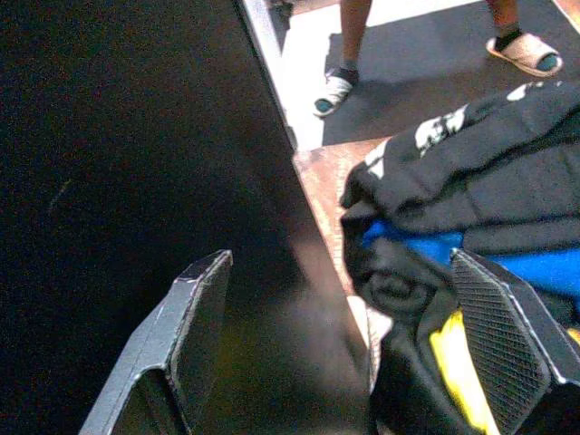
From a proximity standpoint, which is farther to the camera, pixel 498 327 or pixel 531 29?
pixel 531 29

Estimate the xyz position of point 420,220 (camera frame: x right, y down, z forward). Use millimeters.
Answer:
(89, 1, 257)

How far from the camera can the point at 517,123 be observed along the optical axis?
0.827 ft

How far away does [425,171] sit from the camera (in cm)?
27.4

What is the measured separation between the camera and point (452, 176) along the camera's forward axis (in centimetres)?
25.8

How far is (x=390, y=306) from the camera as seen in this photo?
0.273 metres

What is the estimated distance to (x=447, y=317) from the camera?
0.849 ft

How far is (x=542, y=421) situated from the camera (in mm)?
71

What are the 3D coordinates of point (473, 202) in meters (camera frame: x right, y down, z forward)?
(0.121, -0.011, 0.245)

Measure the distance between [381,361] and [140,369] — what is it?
277 millimetres

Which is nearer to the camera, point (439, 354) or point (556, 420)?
point (556, 420)

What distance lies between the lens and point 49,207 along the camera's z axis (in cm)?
8.7

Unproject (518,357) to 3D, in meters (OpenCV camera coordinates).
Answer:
(0.045, 0.027, 0.073)

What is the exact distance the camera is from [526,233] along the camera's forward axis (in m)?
0.224

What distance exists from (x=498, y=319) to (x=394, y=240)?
195 mm

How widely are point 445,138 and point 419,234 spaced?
0.084 metres

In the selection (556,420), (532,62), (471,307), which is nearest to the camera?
(556,420)

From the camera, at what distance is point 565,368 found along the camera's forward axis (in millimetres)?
65

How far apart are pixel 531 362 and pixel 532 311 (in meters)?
0.011

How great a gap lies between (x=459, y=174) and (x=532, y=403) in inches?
8.42

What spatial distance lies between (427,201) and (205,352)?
0.213 metres

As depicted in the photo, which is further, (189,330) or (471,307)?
(471,307)

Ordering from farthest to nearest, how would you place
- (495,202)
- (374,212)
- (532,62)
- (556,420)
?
(532,62), (374,212), (495,202), (556,420)
